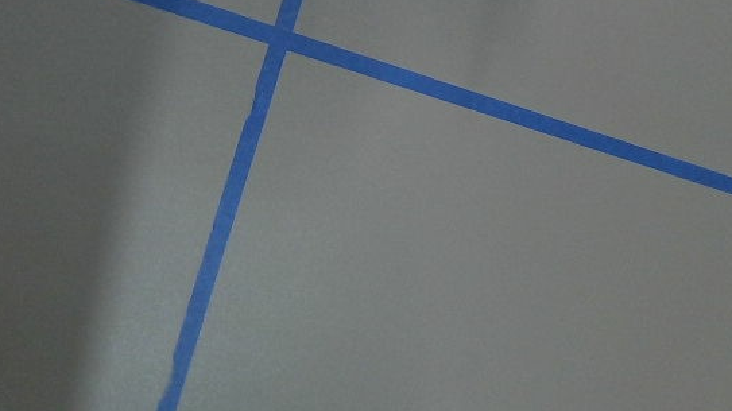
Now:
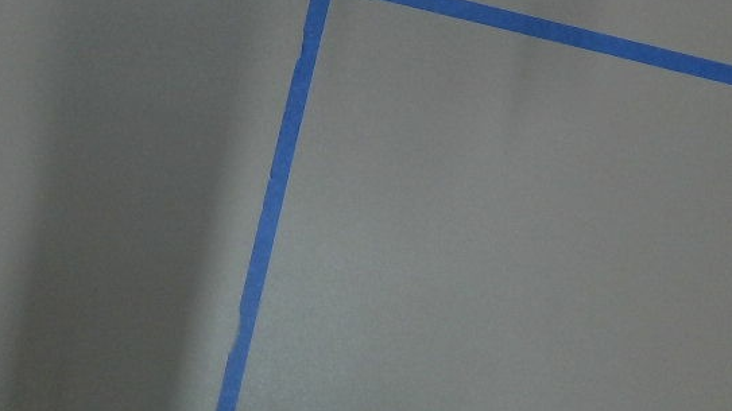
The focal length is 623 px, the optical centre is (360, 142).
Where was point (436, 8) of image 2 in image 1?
[383, 77]
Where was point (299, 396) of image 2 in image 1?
out of view
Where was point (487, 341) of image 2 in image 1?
[411, 390]
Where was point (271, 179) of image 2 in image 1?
[214, 232]
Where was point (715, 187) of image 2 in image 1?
[619, 253]
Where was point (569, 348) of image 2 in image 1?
[485, 396]
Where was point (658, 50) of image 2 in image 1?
[579, 128]
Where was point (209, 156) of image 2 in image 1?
[153, 207]
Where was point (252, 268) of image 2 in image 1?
[190, 318]
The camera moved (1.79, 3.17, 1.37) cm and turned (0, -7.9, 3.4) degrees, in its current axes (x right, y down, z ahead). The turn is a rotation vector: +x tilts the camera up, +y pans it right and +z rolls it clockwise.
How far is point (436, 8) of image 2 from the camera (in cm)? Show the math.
Match in image 1: (383, 77)
Lens distortion: small
Corrected for the turn = (383, 77) rotated by (0, 7.9, -3.4) degrees = (466, 72)
Shift in y = 72 - 8 = 64 px
Pixels from centre = 72 - 142 = -70 px
Depth = (focal length * move down - pixels from centre * move ahead) / shift = (623 * 3.17 - (-70) * 1.37) / 64 = (1974.91 - (-95.9)) / 64 = 2070.81 / 64 = 32.4 cm
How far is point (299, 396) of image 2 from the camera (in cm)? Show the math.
Match in image 1: out of view, so can't triangulate
Estimated depth ≈ 33.4 cm
